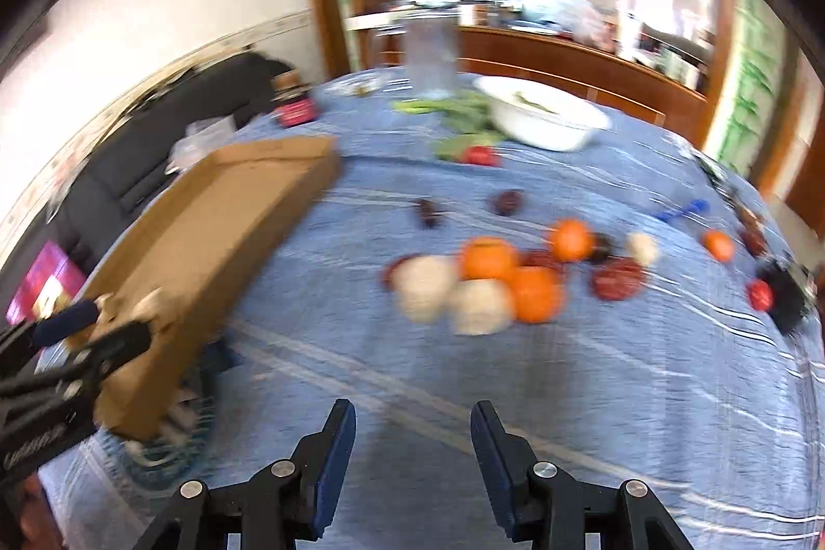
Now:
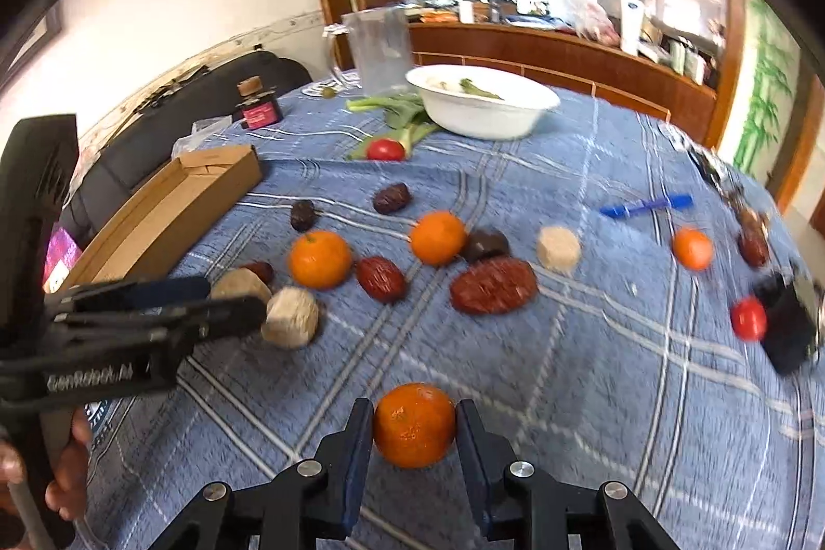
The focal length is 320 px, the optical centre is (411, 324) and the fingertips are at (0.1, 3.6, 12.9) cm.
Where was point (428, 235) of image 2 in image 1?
[570, 238]
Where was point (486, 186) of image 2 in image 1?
[575, 195]
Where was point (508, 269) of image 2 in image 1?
[629, 265]
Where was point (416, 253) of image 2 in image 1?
[557, 253]
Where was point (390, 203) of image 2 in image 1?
[512, 207]
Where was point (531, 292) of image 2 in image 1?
[638, 282]
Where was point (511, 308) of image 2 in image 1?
[632, 294]
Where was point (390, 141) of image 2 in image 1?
[483, 147]
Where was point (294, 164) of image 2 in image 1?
[373, 161]
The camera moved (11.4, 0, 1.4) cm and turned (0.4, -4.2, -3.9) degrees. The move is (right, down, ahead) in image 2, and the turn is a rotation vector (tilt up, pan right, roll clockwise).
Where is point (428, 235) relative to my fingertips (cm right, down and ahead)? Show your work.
In image 1: (570, 238)
Lens distortion: too large to triangulate
Estimated depth: about 16.5 cm
Right of the camera = (x - centre x) * depth / focal length = (428 - 411) * 16.5 / 320 = 0.9 cm
Down from the camera = (y - centre y) * depth / focal length = (235 - 324) * 16.5 / 320 = -4.6 cm
Offset = (right, down, depth) - fingertips = (0.9, -4.6, 16.5) - (0.1, 3.6, 12.9) = (0.8, -8.2, 3.6) cm
Would the fingertips close on that exact spot? no
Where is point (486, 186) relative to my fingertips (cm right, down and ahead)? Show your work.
In image 1: (575, 195)
Lens distortion: too large to triangulate
Estimated depth: about 20.3 cm
Right of the camera: about 5.2 cm
Down from the camera: about -9.5 cm
Offset = (right, down, depth) - fingertips = (5.2, -9.5, 20.3) - (0.1, 3.6, 12.9) = (5.1, -13.1, 7.4) cm
Would the fingertips close on that exact spot? no
